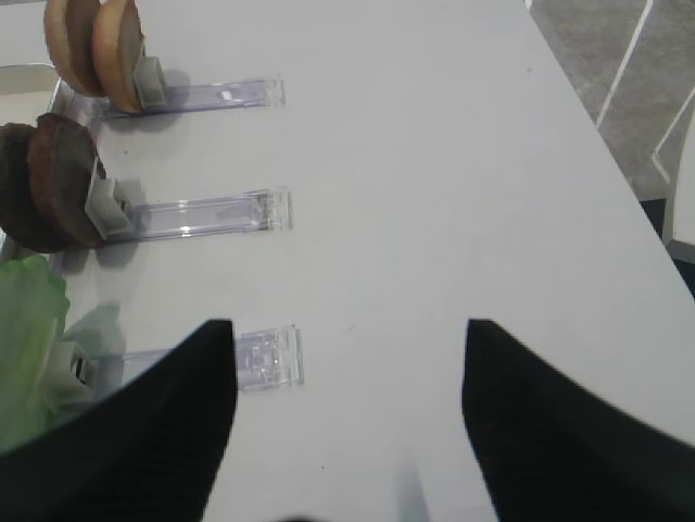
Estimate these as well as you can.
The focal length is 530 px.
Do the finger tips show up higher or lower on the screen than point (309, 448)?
higher

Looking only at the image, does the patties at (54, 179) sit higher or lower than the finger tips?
higher

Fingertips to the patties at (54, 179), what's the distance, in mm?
286

